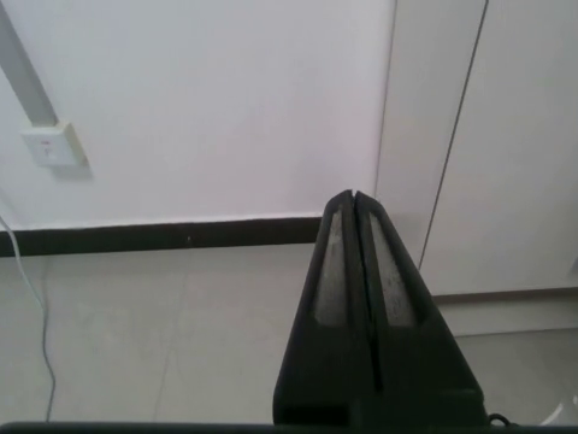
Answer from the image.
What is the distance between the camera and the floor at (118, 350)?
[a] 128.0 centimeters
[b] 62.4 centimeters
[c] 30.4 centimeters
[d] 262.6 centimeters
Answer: b
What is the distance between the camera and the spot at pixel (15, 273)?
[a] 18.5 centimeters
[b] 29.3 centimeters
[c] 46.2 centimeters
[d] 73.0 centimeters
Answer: d
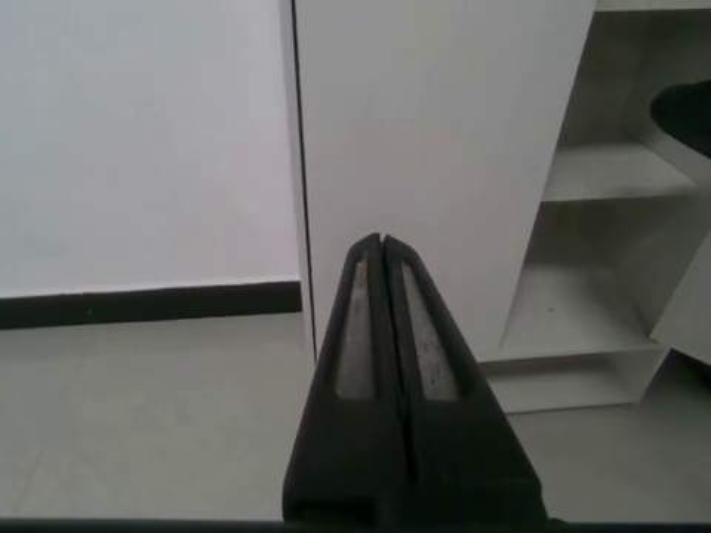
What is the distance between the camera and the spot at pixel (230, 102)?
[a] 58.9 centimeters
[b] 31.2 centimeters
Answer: a
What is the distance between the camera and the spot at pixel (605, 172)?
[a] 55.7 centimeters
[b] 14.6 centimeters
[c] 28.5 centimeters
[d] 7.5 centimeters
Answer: a
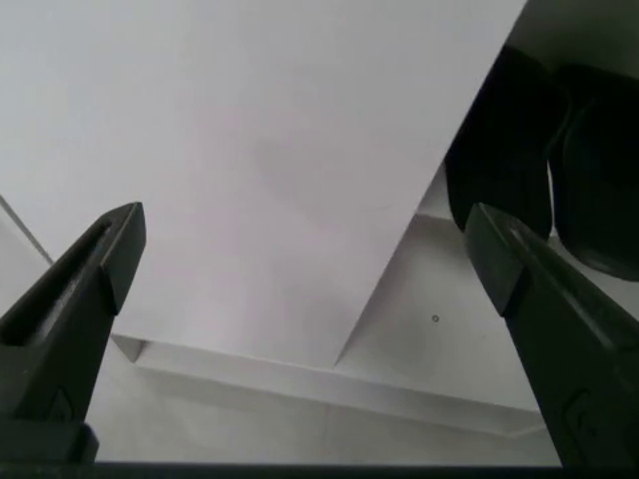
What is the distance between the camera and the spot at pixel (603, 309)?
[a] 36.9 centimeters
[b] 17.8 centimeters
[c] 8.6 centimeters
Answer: c
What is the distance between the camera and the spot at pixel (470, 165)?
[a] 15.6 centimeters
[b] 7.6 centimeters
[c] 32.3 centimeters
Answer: c
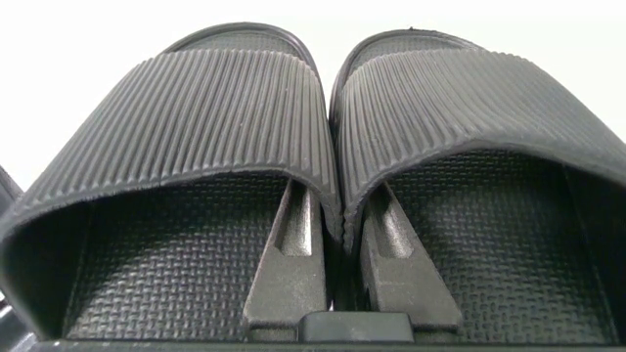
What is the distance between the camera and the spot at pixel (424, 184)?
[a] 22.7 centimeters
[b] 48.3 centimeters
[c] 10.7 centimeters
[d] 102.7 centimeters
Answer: c
